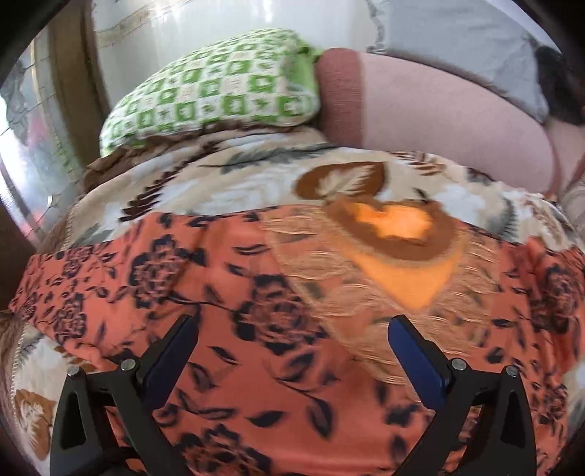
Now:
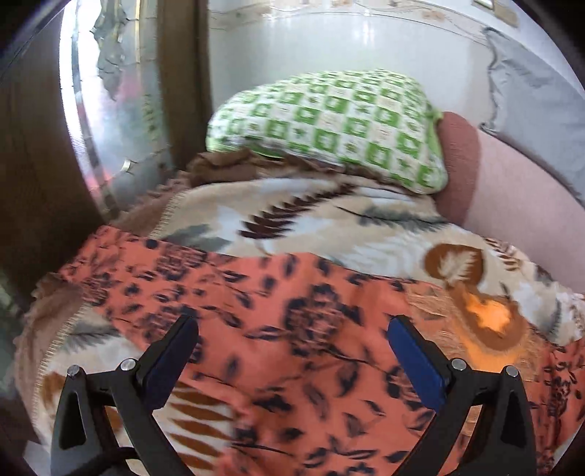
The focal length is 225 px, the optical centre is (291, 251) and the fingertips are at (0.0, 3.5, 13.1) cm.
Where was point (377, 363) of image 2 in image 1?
[223, 302]
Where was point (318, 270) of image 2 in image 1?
[160, 224]
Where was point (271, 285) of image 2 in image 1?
[128, 251]
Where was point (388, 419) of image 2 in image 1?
[243, 367]
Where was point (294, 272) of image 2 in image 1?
[140, 233]
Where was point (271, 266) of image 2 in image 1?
[130, 236]
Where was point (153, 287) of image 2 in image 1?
[60, 289]
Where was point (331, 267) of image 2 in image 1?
[174, 218]
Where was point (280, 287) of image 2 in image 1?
[131, 250]
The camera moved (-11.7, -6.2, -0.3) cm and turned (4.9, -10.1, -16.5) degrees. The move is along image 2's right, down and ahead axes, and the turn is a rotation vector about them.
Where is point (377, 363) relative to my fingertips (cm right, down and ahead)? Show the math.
In image 1: (223, 302)
Lens distortion: too large to triangulate
Estimated depth ≈ 18.1 cm
Right of the camera ≈ 8.0 cm
Down from the camera ≈ 10.4 cm
From the fingertips = (right, down, depth) − fingertips = (8.0, 10.4, 18.1) − (0.0, 3.5, 13.1) = (8.0, 6.9, 5.0) cm
Between the fingers? no
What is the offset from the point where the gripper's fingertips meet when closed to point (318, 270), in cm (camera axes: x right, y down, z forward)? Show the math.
In image 1: (160, 224)
Lens distortion: too large to triangulate
Estimated depth ≈ 23.4 cm
Right of the camera = (x − centre x) × depth / focal length = (318 − 291) × 23.4 / 225 = 2.8 cm
Down from the camera = (y − centre y) × depth / focal length = (270 − 251) × 23.4 / 225 = 2.0 cm
From the fingertips = (right, down, depth) − fingertips = (2.8, 2.0, 23.4) − (0.0, 3.5, 13.1) = (2.8, -1.5, 10.3) cm
Between the fingers? no
